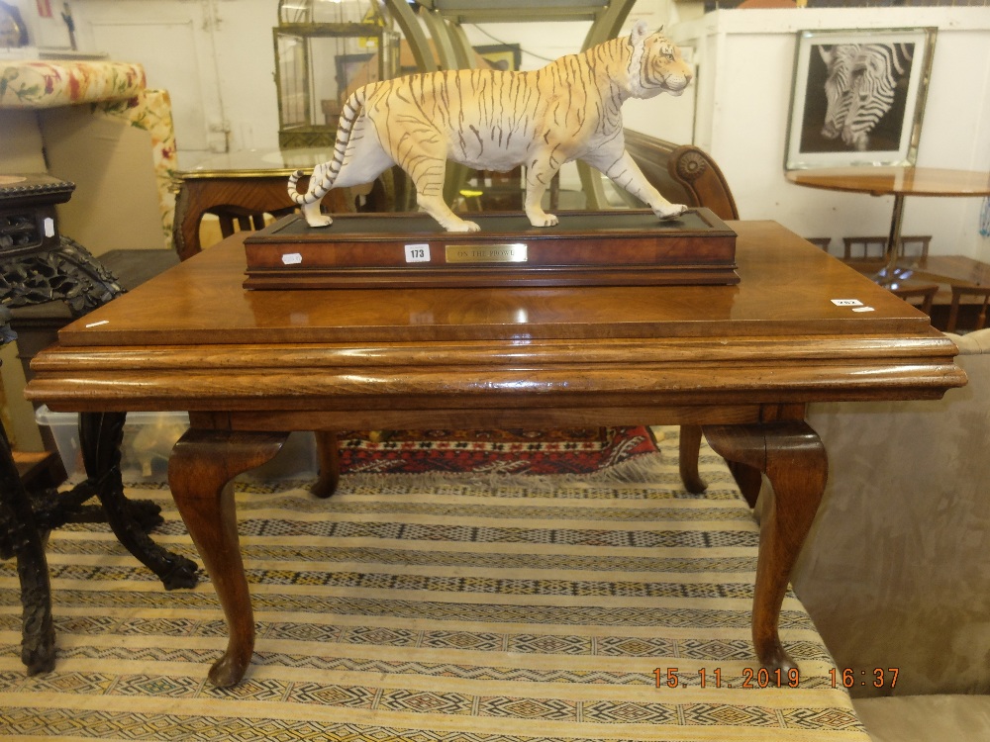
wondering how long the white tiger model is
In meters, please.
0.52 metres
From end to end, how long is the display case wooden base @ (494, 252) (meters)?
0.61 metres
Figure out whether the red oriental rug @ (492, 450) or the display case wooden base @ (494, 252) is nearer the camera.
the display case wooden base
